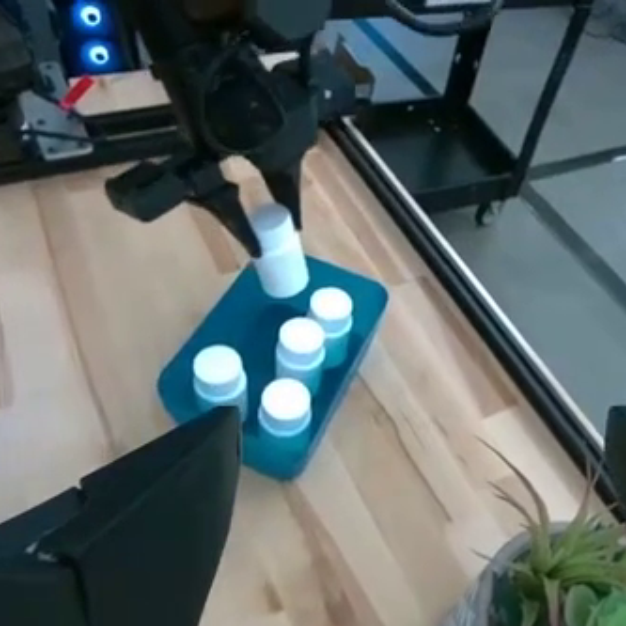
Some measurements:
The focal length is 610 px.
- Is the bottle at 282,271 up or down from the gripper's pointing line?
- down
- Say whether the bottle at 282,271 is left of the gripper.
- yep
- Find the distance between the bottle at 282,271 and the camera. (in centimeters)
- 48.9 cm
